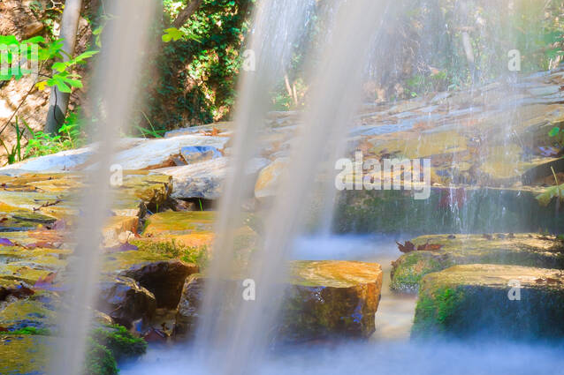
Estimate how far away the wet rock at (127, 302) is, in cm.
472.7
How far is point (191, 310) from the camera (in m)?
4.672
